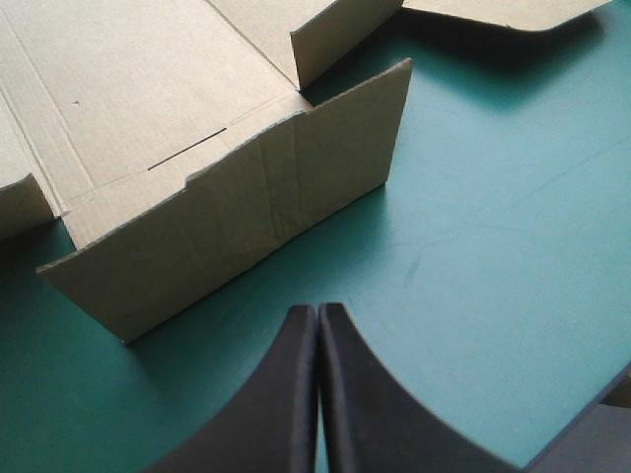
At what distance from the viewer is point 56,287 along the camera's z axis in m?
0.20

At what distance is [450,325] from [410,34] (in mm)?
239

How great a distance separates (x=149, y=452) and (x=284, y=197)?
139mm

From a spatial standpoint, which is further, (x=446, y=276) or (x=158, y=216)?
(x=446, y=276)

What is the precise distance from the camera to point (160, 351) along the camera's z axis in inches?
10.24

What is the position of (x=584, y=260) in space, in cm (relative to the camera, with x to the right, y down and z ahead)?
(15.4, 2.7, 27.9)

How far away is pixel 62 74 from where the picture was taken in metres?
0.38

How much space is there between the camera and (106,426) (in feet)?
0.79

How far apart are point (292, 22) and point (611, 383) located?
1.101 feet

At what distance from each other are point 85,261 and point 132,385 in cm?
8.8

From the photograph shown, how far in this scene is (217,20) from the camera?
0.41 m

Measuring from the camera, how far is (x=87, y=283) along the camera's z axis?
20.6 cm

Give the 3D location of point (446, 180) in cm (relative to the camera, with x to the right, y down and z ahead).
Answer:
(8.6, -2.0, 31.2)

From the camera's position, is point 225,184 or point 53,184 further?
point 53,184

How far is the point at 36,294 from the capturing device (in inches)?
11.05

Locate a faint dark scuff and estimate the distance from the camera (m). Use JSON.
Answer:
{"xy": [411, 270], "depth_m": 0.280}

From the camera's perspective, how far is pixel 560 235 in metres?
0.29

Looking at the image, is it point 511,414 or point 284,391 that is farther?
point 511,414
